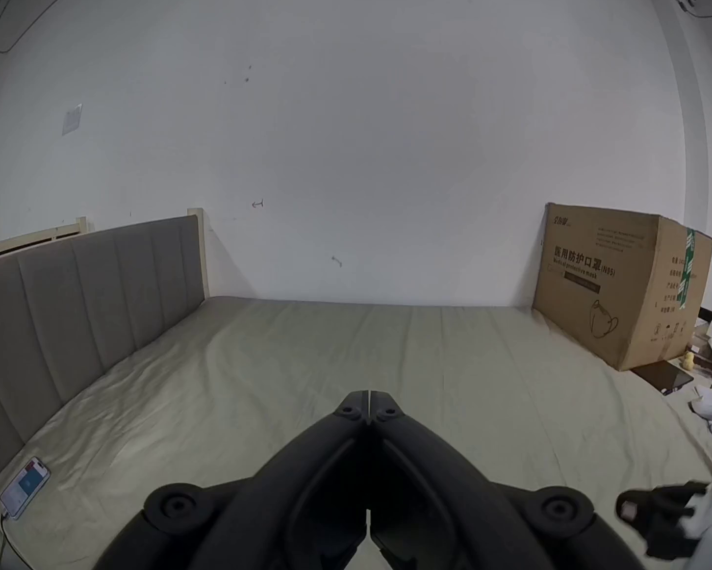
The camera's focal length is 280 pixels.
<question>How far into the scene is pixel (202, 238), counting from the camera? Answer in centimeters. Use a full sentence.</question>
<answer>Pixel (202, 238) appears at a camera distance of 108.3cm.</answer>
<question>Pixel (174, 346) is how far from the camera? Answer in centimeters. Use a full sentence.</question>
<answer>The estimated depth of pixel (174, 346) from the camera is 71.3cm.</answer>
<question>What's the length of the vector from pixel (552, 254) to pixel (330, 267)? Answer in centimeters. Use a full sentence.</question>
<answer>The distance of pixel (552, 254) from pixel (330, 267) is about 97.2cm.</answer>
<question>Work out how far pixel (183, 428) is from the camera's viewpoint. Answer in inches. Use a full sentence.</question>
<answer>In camera coordinates, pixel (183, 428) has a depth of 16.8in.</answer>
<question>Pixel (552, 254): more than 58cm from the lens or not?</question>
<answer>Yes</answer>
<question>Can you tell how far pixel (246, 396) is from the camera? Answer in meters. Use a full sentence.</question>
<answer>The depth of pixel (246, 396) is 0.550m.</answer>
